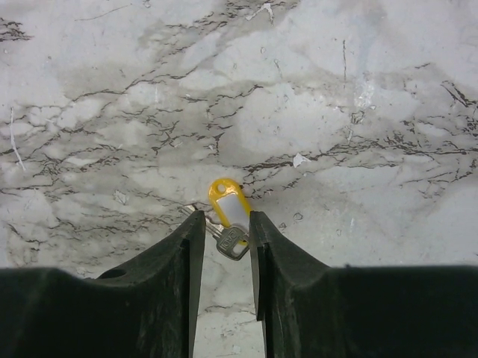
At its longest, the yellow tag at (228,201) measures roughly 3.8 cm.
